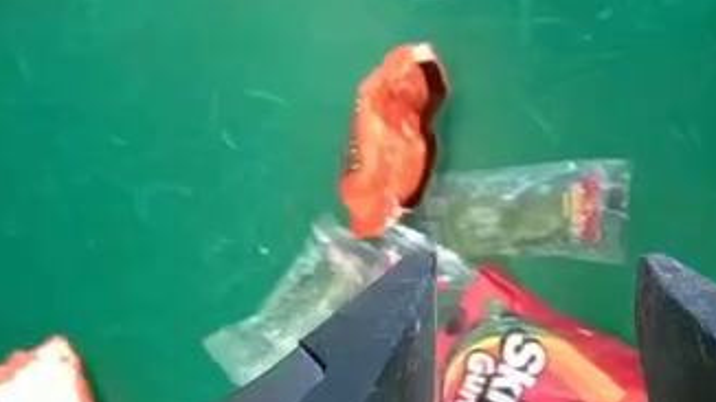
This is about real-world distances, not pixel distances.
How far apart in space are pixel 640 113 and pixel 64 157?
251 mm

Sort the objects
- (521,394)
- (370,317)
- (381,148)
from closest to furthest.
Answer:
(370,317)
(521,394)
(381,148)

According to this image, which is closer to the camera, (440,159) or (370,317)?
(370,317)

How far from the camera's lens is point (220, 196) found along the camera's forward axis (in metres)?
0.31

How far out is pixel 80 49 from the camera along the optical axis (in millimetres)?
353

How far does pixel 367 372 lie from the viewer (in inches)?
2.80

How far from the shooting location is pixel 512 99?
27.6cm

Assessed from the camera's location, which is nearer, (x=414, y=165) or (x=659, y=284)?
(x=659, y=284)

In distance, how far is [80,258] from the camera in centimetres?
33.3

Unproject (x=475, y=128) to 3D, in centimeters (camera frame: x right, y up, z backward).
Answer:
(4.7, 2.9, -27.9)

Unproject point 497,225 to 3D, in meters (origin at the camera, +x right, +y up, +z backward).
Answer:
(0.053, -0.009, -0.267)

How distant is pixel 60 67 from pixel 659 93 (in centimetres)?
26.9

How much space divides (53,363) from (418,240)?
160 millimetres

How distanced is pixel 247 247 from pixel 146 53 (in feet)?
0.34

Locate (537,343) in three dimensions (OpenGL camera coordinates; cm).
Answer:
(6.2, -5.0, -24.4)

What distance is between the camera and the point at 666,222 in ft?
0.81

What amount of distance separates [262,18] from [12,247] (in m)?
0.15

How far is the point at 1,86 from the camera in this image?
0.36 meters

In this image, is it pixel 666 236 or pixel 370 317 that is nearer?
pixel 370 317

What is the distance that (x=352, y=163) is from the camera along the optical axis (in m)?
0.27

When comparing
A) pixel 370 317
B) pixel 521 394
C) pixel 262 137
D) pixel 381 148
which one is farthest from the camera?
pixel 262 137

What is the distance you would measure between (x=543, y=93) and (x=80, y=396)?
22.0cm

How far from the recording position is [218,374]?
0.30 metres
